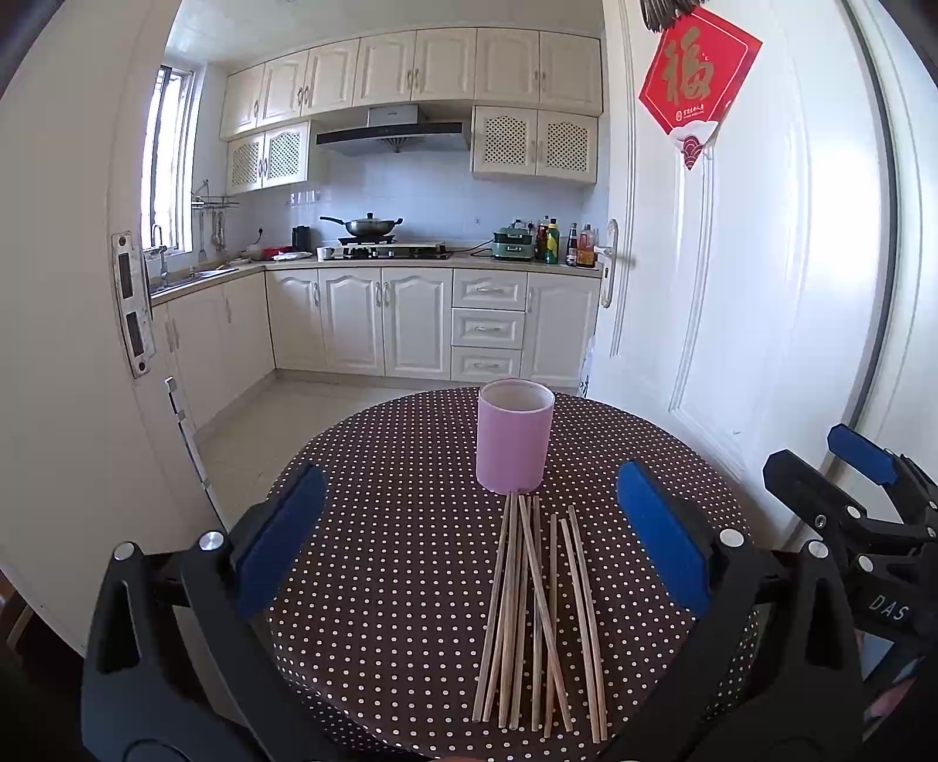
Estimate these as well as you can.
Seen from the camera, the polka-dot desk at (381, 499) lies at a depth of fifteen inches.
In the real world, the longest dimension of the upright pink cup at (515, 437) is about five inches.
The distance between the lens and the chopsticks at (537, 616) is nine inches.
